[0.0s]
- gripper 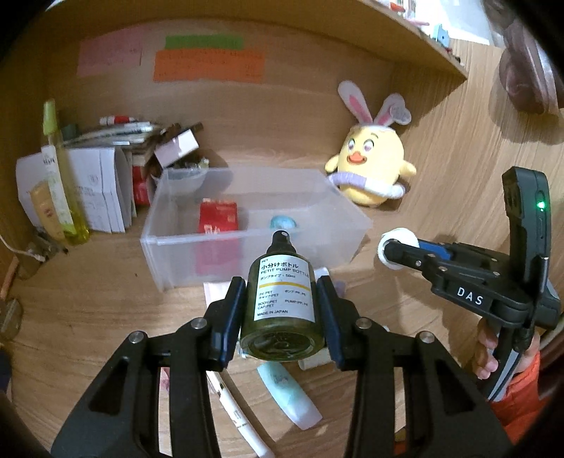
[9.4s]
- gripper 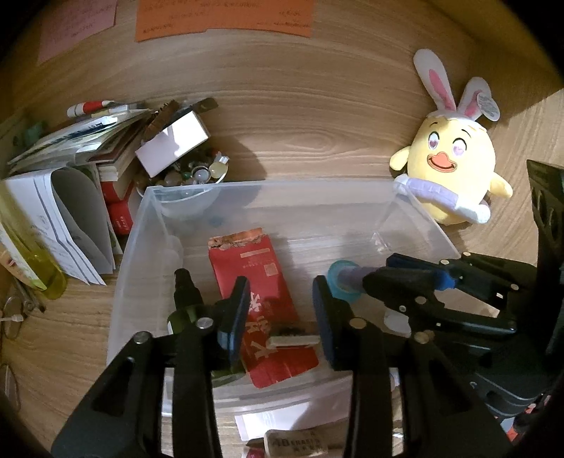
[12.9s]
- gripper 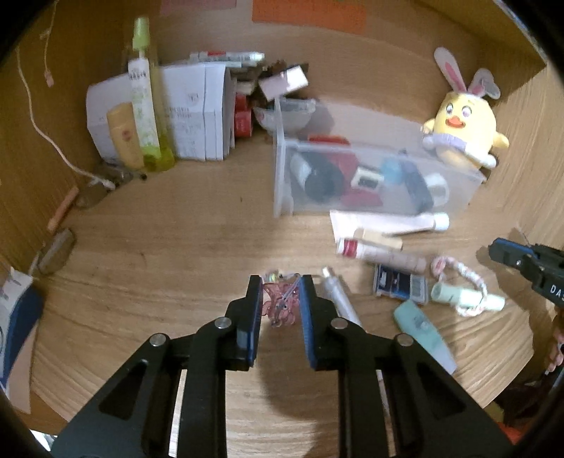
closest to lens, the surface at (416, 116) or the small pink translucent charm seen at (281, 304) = The small pink translucent charm seen at (281, 304)
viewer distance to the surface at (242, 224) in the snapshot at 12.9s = 7.8 inches
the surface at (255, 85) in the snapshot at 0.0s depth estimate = 13.8 inches
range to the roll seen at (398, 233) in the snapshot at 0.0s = 7.4 inches
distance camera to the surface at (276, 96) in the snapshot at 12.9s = 11.5 inches
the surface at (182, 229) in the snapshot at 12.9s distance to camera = 7.4 inches
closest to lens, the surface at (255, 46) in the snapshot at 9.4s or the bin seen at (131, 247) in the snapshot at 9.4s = The bin seen at (131, 247) in the snapshot at 9.4s
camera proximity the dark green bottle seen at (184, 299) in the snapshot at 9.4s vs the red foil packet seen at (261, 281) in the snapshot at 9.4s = The dark green bottle
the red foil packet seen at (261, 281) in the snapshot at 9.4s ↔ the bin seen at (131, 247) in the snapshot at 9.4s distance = 4.1 inches
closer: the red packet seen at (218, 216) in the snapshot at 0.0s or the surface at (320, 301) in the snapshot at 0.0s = The surface at (320, 301) in the snapshot at 0.0s
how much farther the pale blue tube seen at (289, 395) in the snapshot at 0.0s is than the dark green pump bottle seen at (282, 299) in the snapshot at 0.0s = 1.7 inches
